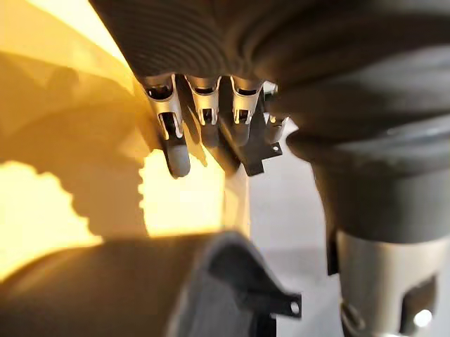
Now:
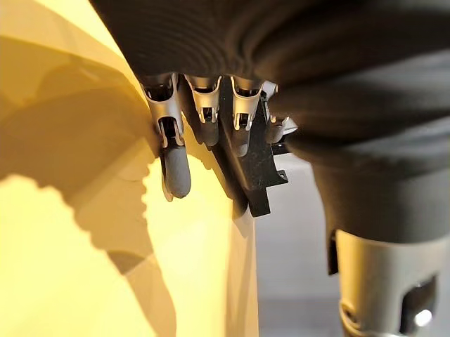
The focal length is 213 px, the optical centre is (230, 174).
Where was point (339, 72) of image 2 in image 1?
on the gripper
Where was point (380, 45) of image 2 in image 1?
on the gripper
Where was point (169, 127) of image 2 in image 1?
on the gripper
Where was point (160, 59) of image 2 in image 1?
on the gripper
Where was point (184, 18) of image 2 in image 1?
on the gripper
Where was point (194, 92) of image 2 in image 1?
on the gripper
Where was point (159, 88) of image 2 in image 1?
on the gripper
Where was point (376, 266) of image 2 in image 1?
on the gripper
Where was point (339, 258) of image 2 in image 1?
on the gripper
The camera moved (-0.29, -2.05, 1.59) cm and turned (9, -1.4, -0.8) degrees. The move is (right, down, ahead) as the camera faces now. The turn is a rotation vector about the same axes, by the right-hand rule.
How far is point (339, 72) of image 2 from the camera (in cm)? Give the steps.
Same point in image 1: it moves with the camera, so can't triangulate
Depth by eye: about 4.3 cm
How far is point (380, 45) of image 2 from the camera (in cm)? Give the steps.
Same point in image 1: it moves with the camera, so can't triangulate
Depth by eye: about 3.8 cm
